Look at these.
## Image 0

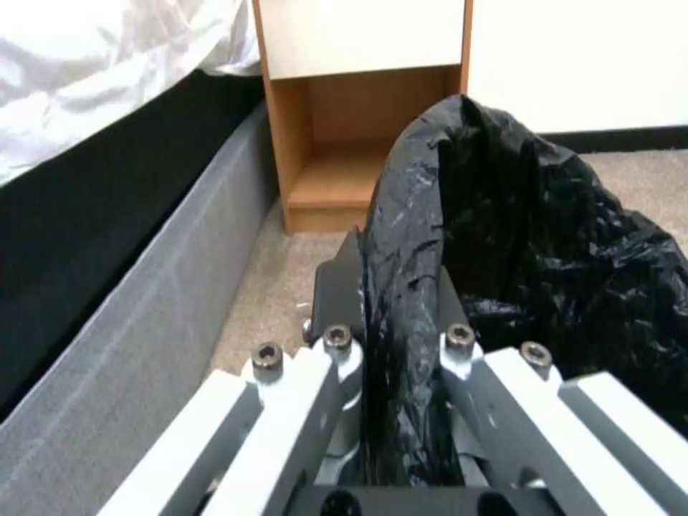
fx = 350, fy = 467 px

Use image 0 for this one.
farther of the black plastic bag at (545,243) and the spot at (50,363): The spot at (50,363)
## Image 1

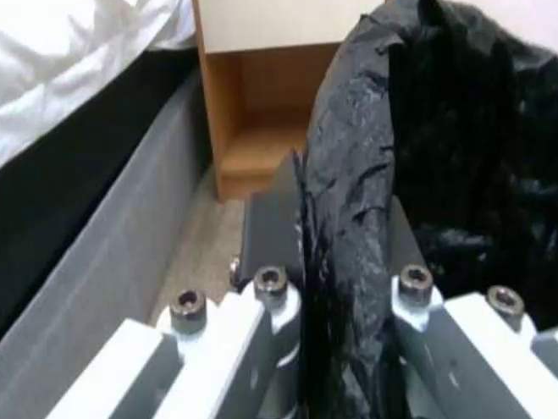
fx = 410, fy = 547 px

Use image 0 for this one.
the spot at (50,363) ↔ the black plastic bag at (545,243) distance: 0.461 meters
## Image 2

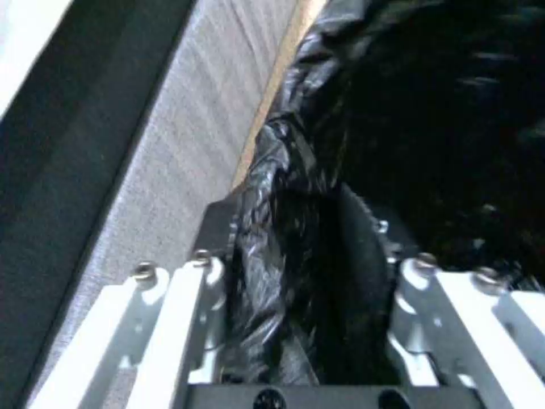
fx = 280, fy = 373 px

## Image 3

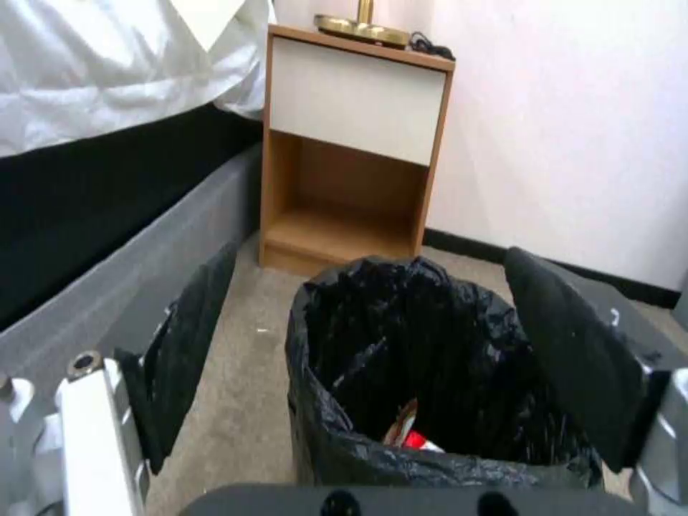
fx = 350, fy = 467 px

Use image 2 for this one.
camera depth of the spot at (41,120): 0.205 meters
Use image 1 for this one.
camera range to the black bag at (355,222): 0.105 meters
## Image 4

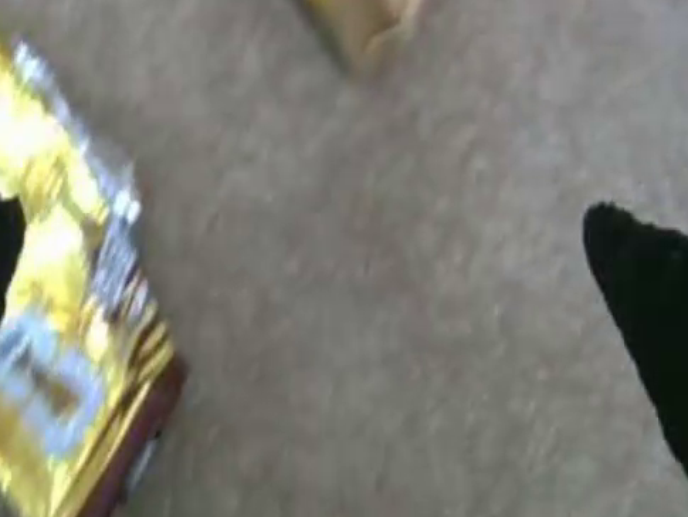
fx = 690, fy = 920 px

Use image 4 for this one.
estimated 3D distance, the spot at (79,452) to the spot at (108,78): 0.085 meters
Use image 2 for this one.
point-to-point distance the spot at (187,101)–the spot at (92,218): 0.146 meters
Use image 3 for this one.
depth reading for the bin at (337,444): 0.239 meters
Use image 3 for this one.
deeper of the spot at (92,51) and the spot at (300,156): The spot at (300,156)
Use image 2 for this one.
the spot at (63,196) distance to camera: 0.224 meters
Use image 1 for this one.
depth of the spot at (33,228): 0.514 meters
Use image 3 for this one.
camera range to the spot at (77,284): 0.446 meters
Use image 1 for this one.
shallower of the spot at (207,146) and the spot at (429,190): The spot at (429,190)
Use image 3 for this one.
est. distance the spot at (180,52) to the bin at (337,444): 0.450 meters
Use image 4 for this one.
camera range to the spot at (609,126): 0.264 meters
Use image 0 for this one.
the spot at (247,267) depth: 0.775 meters
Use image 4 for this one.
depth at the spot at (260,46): 0.220 meters
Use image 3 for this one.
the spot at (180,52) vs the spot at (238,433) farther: The spot at (238,433)
